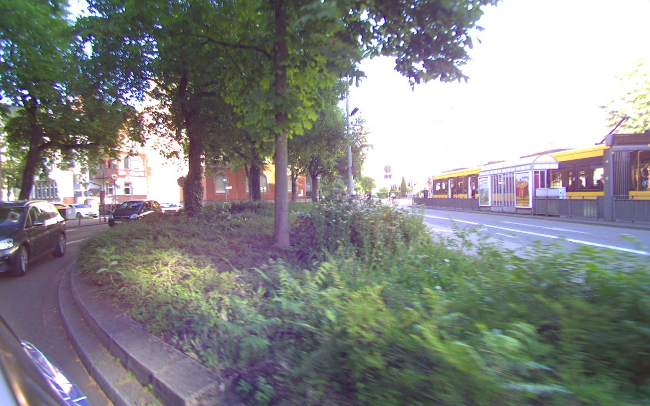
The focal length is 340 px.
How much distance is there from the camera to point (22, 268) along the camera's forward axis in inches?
290

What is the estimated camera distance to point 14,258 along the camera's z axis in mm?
7084

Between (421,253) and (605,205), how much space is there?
37.5ft

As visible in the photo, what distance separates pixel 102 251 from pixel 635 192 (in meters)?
18.4

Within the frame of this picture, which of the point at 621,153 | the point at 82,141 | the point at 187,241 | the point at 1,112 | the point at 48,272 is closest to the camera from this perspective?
the point at 187,241

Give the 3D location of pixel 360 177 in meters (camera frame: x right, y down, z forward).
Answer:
(3.88, -2.31, 32.81)

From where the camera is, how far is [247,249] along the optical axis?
6546 millimetres

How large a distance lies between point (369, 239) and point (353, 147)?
9582mm

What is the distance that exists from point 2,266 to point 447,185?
31.7m

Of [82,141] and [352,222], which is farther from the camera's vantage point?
[82,141]

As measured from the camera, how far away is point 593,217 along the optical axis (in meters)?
14.1

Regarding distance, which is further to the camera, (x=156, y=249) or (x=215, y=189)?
(x=215, y=189)

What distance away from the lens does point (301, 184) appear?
49.9 meters

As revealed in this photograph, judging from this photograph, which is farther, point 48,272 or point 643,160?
point 643,160

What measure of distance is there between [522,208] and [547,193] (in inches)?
74.8

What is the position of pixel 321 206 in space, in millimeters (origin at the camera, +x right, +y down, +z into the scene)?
(38, 89, 6644)

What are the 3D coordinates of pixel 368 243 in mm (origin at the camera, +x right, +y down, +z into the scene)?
(878, 733, 6144)

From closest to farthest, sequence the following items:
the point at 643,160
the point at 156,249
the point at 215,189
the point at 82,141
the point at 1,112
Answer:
the point at 156,249 < the point at 643,160 < the point at 1,112 < the point at 82,141 < the point at 215,189

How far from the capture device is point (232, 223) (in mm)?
7860

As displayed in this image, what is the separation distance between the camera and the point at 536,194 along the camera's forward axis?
55.7 feet

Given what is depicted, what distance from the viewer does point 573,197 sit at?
54.8 ft

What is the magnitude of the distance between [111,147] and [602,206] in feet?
90.2

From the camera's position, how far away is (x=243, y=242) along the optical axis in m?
6.82
